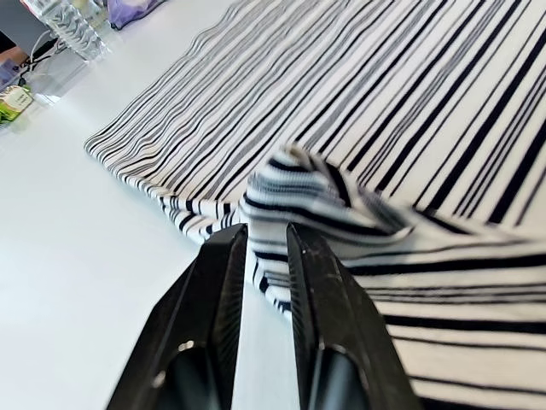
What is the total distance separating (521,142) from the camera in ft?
0.359

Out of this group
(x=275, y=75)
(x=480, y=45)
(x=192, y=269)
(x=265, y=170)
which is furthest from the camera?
(x=275, y=75)

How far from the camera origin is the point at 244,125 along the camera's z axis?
209 millimetres

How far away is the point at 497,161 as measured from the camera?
110 millimetres

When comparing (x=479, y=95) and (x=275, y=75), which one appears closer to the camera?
(x=479, y=95)

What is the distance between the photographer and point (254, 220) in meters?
0.105

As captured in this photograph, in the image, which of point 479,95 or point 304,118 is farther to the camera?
point 304,118

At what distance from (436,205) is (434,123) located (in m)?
0.051

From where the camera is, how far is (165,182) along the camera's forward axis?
0.678ft

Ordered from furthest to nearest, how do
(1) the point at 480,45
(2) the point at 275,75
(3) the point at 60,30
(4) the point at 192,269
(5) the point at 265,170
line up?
(3) the point at 60,30, (2) the point at 275,75, (1) the point at 480,45, (5) the point at 265,170, (4) the point at 192,269

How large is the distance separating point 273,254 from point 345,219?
0.033 metres

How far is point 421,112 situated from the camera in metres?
0.140

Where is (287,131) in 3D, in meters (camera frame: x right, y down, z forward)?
(0.008, -0.062, 0.181)

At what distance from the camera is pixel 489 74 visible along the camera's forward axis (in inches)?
5.26

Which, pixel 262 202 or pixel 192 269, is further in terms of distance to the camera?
pixel 262 202

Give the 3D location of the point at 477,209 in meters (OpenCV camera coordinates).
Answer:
(0.080, -0.004, 0.103)

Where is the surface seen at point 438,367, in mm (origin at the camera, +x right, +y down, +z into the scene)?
(49, 45, 78)

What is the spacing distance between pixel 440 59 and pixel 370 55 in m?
0.049

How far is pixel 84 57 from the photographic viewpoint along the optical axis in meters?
0.536

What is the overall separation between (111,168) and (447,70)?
0.279 m

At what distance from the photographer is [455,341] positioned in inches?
3.14

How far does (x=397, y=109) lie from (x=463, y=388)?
13.4cm
